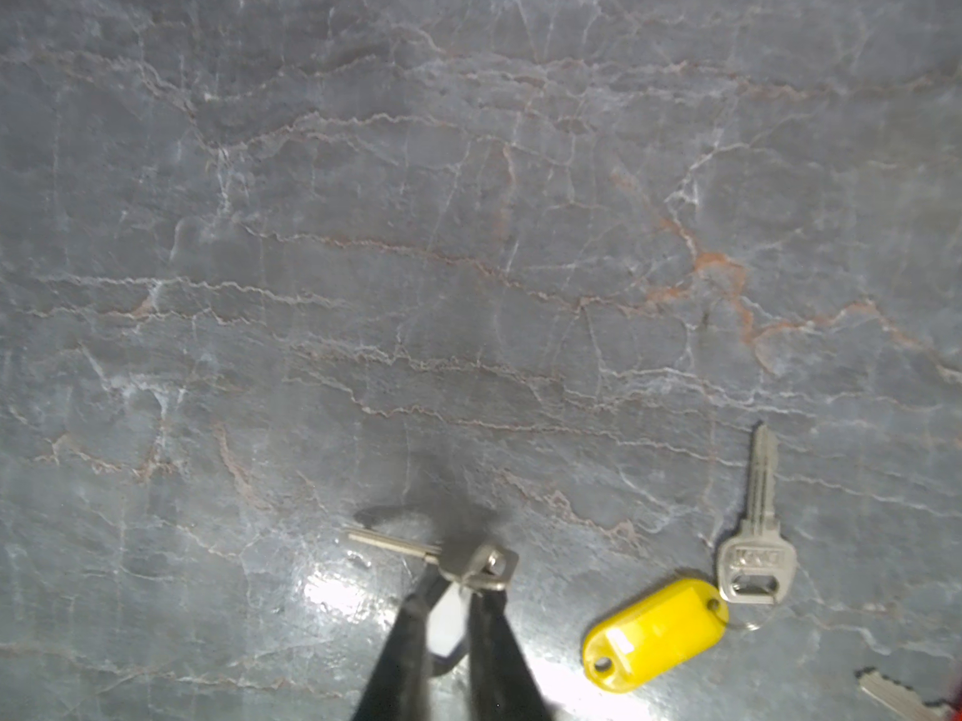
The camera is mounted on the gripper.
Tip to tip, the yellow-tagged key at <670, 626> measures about 2 inches.
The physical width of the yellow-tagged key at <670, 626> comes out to 1 inch.
